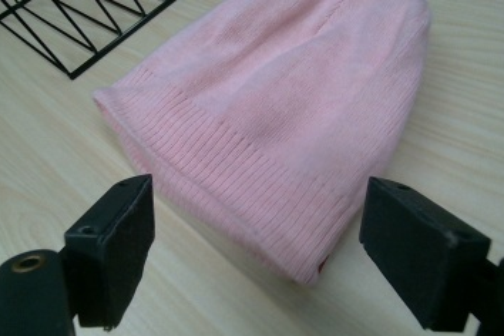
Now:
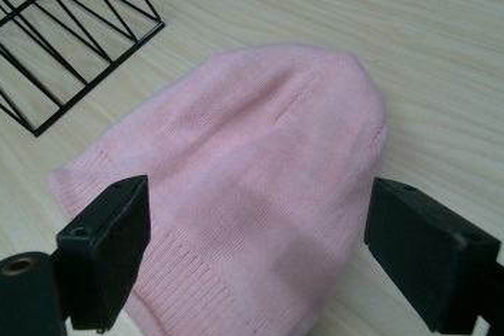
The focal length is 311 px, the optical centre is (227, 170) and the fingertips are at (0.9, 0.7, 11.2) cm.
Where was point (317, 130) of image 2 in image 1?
[357, 34]
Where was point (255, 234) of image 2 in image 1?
[307, 120]
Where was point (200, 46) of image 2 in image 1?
out of view
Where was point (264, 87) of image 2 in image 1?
[304, 2]
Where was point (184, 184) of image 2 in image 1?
[231, 88]
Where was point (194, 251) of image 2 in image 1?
[248, 137]
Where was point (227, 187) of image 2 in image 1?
[279, 78]
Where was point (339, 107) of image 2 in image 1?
[376, 14]
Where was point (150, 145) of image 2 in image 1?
[196, 57]
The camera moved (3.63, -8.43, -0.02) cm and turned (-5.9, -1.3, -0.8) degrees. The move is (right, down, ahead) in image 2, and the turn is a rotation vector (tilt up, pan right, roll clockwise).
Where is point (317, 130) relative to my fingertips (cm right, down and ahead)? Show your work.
Same point in image 1: (357, 34)
Lens distortion: small
With the camera's turn undone = (357, 34) rotated by (5.9, 1.3, 0.8) degrees = (375, -6)
Parallax in y = -6 - 130 = -136 px
Pixels from centre = -6 - 170 = -176 px
Depth = (focal length × move down - pixels from centre × move ahead) / parallax = (311 × (-8.43) - (-176) × (-0.02)) / (-136) = (-2621.73 - 3.52) / (-136) = -2625.25 / (-136) = 19.3 cm
Right of the camera = (x - centre x) × depth / focal length = (317 - 227) × 19.3 / 311 = 5.6 cm
Down from the camera = (y - centre y) × depth / focal length = (130 - 170) × 19.3 / 311 = -2.5 cm
From the fingertips = (right, down, depth) - fingertips = (5.6, -2.5, 19.3) - (0.9, 0.7, 11.2) = (4.7, -3.2, 8.1) cm
Would the fingertips close on that exact spot? no
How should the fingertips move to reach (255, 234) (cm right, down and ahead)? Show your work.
Same point in image 1: (307, 120)
Lens distortion: small
With the camera's turn undone = (307, 120) rotated by (5.9, 1.3, 0.8) degrees = (317, 87)
Parallax in y = 87 - 234 = -147 px
Pixels from centre = 87 - 170 = -83 px
Depth = (focal length × move down - pixels from centre × move ahead) / parallax = (311 × (-8.43) - (-83) × (-0.02)) / (-147) = (-2621.73 - 1.66) / (-147) = -2623.39 / (-147) = 17.8 cm
Right of the camera = (x - centre x) × depth / focal length = (255 - 227) × 17.8 / 311 = 1.6 cm
Down from the camera = (y - centre y) × depth / focal length = (234 - 170) × 17.8 / 311 = 3.7 cm
From the fingertips = (right, down, depth) - fingertips = (1.6, 3.7, 17.8) - (0.9, 0.7, 11.2) = (0.7, 3.0, 6.6) cm
Would the fingertips close on that exact spot? no
